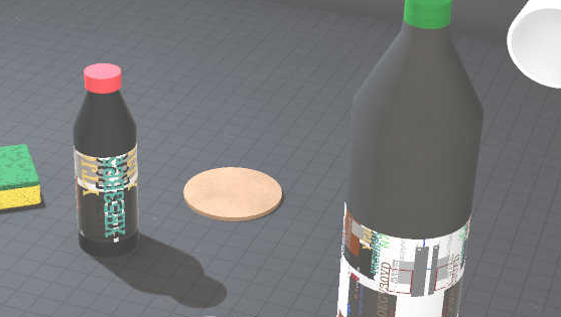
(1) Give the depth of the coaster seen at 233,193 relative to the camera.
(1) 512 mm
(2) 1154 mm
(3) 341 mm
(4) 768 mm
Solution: 2
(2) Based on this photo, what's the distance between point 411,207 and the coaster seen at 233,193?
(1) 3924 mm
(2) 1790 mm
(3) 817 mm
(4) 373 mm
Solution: 4
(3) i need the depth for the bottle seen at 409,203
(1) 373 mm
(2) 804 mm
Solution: 2
